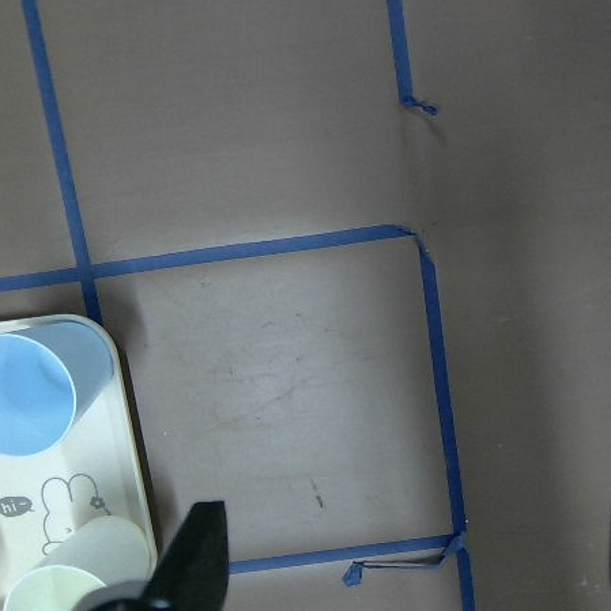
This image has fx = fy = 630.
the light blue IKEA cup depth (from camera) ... 43.2 cm
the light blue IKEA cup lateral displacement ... Left 25.6 cm
